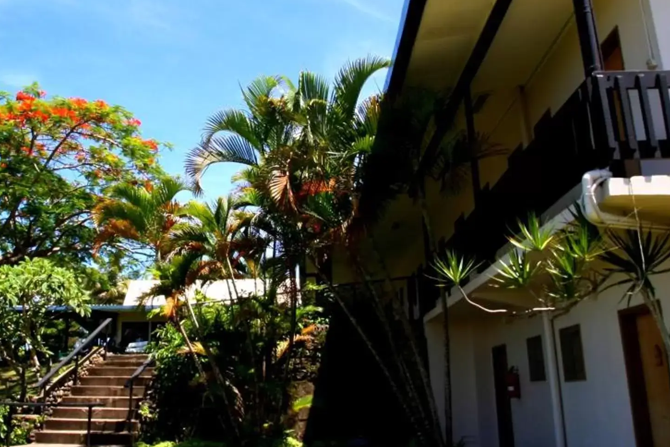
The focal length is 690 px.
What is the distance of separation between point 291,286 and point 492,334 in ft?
11.5

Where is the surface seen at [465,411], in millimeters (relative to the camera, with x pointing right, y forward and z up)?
(2349, 13601, -3486)

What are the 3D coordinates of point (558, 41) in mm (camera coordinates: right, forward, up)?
(3233, 10661, 2714)

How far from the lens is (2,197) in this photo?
18.0m

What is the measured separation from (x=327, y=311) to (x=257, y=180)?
6.27m

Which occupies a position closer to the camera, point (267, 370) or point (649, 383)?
point (649, 383)

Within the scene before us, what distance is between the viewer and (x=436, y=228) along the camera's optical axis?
17.5 metres

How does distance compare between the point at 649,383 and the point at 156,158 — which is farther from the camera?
the point at 156,158

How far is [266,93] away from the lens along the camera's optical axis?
10435 millimetres

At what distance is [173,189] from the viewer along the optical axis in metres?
11.8

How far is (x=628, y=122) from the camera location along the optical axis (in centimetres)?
581

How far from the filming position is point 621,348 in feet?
25.8

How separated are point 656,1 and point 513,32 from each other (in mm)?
3010

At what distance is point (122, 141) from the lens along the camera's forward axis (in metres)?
19.4

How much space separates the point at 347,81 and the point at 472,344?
5.80 metres

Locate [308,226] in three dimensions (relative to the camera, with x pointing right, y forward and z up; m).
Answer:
(-0.44, 10.33, -0.03)

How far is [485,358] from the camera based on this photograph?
42.2 feet

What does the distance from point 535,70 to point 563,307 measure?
6.52m

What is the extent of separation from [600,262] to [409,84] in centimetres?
529

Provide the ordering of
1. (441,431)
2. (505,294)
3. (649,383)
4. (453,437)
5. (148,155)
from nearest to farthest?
(649,383) < (505,294) < (441,431) < (453,437) < (148,155)

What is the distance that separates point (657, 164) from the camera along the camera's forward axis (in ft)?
23.2

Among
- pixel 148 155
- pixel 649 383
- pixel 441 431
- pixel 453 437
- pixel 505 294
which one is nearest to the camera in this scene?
pixel 649 383

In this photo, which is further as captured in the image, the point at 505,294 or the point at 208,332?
the point at 208,332
